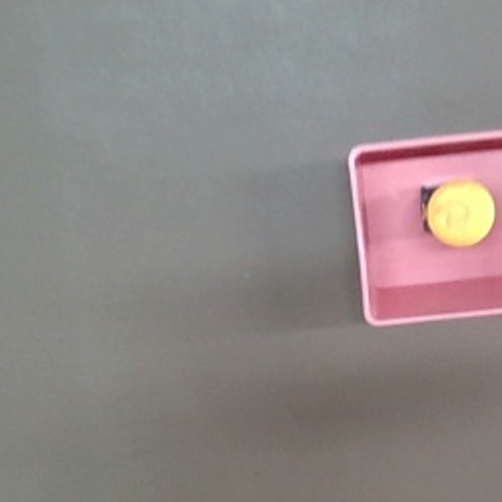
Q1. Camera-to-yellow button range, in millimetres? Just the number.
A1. 445

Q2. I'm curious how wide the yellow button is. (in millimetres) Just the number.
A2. 39

